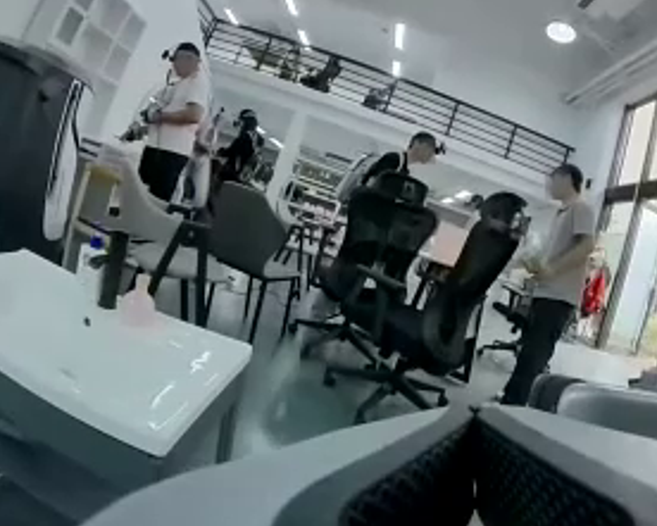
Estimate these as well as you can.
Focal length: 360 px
Tell me how far into the scene the surface at (x=332, y=84) sits, measured from the camera. Report lengths in m.
6.50 meters.
How far apart are the surface at (x=624, y=303) and the surface at (x=332, y=84) in real space, point to point? Report lengths in m.
6.38 meters.
How far from the camera would you say the surface at (x=624, y=303) is? Report lengths in m.
3.94 meters.
Between the surface at (x=453, y=374) and the surface at (x=565, y=310), which is nearer the lens?
The surface at (x=565, y=310).
Depth reading at the surface at (x=562, y=155)? Report lengths in m.
5.55 meters.
How far does the camera sit from the surface at (x=627, y=420)? Report lengths in m.
0.09 meters.
Find the depth of the surface at (x=215, y=389). Report lengths in m.
0.70 meters.
What's the 3D distance the surface at (x=453, y=374) to the surface at (x=627, y=420)? Report lengths in m.
2.39 meters.
